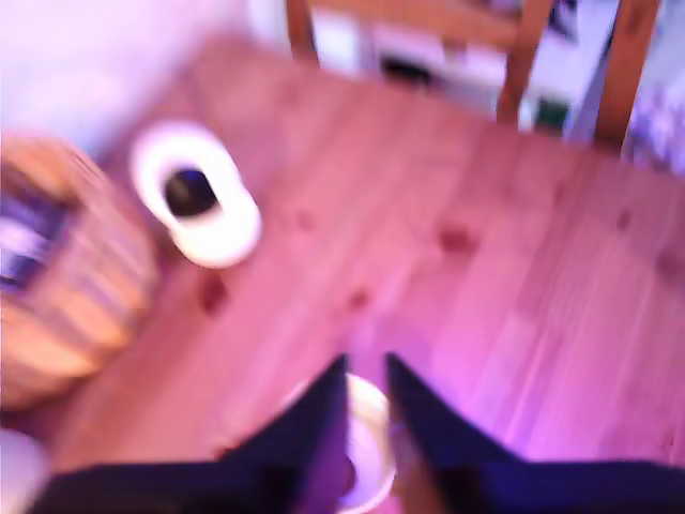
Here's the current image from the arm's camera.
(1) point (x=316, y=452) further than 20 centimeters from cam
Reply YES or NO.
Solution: NO
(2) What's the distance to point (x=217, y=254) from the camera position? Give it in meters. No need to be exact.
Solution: Roughly 0.45 meters.
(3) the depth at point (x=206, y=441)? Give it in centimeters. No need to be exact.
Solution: Roughly 38 centimeters.
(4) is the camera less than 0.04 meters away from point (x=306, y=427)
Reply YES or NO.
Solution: NO
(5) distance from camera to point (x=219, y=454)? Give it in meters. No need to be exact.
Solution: The depth is 0.37 meters.
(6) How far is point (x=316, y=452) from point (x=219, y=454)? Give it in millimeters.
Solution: That's roughly 322 millimeters.
